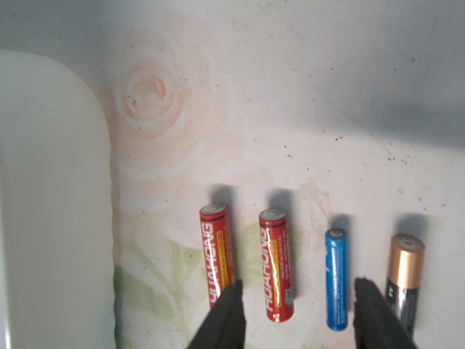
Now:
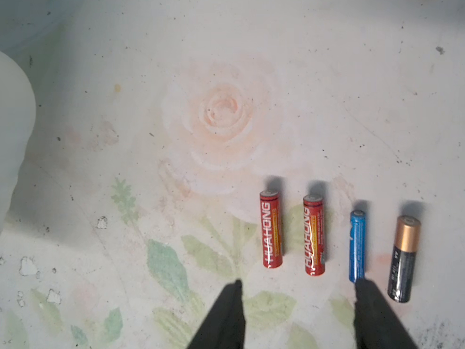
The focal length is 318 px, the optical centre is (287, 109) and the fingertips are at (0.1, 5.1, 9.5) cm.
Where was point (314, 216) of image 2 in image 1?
[275, 241]
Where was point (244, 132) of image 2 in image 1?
[178, 125]
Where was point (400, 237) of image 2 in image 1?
[396, 266]
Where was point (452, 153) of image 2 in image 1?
out of view
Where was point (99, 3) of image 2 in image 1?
out of view
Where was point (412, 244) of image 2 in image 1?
[413, 277]
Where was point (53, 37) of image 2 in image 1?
out of view
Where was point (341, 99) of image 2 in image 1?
[307, 73]
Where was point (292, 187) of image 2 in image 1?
[246, 199]
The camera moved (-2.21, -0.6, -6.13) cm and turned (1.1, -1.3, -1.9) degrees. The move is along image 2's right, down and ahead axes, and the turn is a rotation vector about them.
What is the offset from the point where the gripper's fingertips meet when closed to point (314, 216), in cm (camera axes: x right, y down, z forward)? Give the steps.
Match in image 1: (275, 241)
Lens distortion: small
Without the rotation = (275, 241) rotated by (-1.1, 1.3, 1.9) degrees = (278, 248)
Disparity in x = 278 - 314 = -36 px
Pixels from centre = 278 - 287 = -9 px
Depth = (focal length * move right - pixels from centre * move ahead) / disparity = (318 * (-2.21) - (-9) * (-6.13)) / (-36) = (-702.78 - 55.17) / (-36) = -757.95 / (-36) = 21.1 cm
Right of the camera: about 1.8 cm
Down from the camera: about 6.6 cm
Offset = (right, down, depth) - fingertips = (1.8, 6.6, 21.1) - (0.1, 5.1, 9.5) = (1.7, 1.5, 11.6) cm
Between the fingers? no
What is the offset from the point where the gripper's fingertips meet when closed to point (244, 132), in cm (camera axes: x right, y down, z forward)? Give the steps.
Match in image 1: (178, 125)
Lens distortion: small
Without the rotation = (178, 125) rotated by (-1.1, 1.3, 1.9) degrees = (185, 128)
Disparity in x = 185 - 244 = -59 px
Pixels from centre = 185 - 287 = -102 px
Depth = (focal length * move right - pixels from centre * move ahead) / disparity = (318 * (-2.21) - (-102) * (-6.13)) / (-59) = (-702.78 - 625.26) / (-59) = -1328.04 / (-59) = 22.5 cm
Right of the camera = (x - centre x) * depth / focal length = (244 - 287) * 22.5 / 318 = -3.0 cm
Down from the camera = (y - centre y) * depth / focal length = (132 - 109) * 22.5 / 318 = 1.6 cm
Offset = (right, down, depth) - fingertips = (-3.0, 1.6, 22.5) - (0.1, 5.1, 9.5) = (-3.1, -3.5, 13.0) cm
Between the fingers? no
